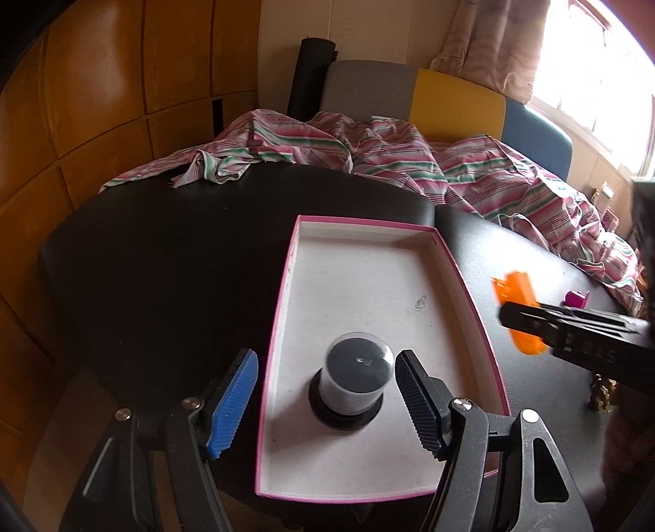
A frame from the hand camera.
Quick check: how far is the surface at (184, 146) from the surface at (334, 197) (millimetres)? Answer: 871 millimetres
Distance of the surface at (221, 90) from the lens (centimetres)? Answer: The surface at (221, 90) sits about 85.8 centimetres away.
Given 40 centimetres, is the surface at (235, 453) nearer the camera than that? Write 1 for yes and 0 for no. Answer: 1
